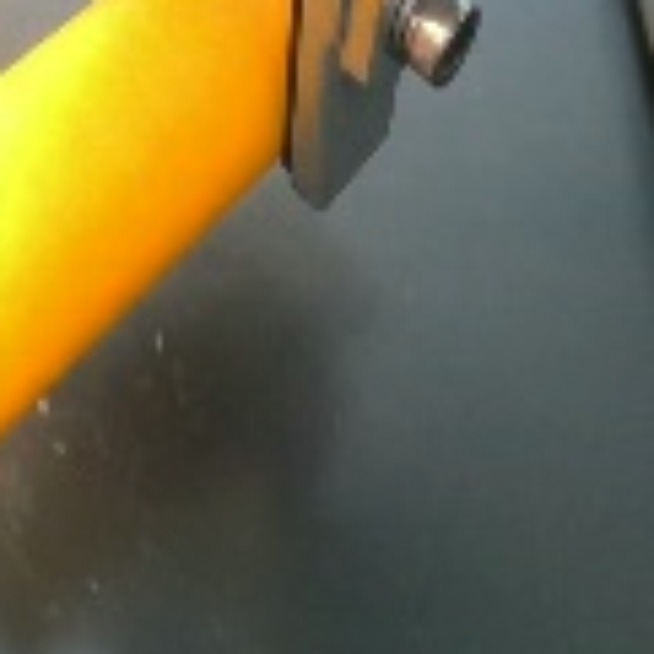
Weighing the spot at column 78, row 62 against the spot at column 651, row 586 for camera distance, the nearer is the spot at column 78, row 62.
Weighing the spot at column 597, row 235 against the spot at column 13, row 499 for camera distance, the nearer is the spot at column 13, row 499.
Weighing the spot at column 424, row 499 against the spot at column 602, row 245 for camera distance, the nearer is the spot at column 424, row 499.
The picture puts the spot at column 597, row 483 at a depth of 7in.
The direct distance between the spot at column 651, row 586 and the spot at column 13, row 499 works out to 4in.
